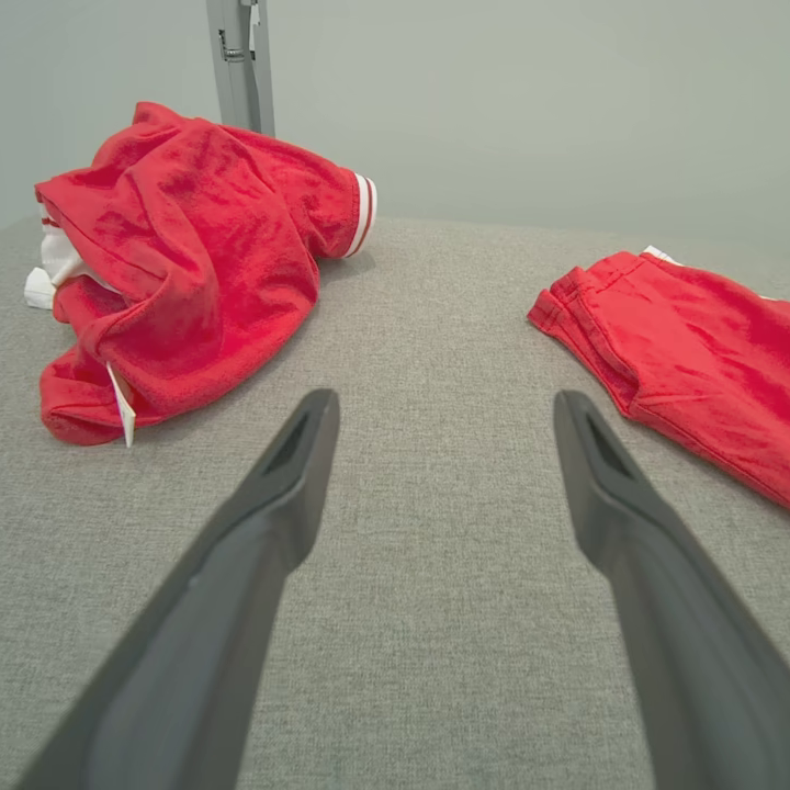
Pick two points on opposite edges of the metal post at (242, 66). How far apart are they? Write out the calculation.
Real size ~ 6.7 cm
Edge pixels: (214, 69), (270, 65)
Apparent size = sqrt((270 - 214)**2 + (69 - 65)**2) = 56 px
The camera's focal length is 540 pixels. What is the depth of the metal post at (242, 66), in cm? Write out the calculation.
Distance from the camera = focal length * real size / apparent size = 540 * 6.7 / 56 = 64.6 cm
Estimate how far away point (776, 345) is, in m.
0.29
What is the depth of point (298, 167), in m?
0.33
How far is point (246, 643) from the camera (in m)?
0.07
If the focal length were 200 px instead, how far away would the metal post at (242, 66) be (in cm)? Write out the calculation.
Distance from the camera = focal length * real size / apparent size = 200 * 6.7 / 56 = 23.9 cm
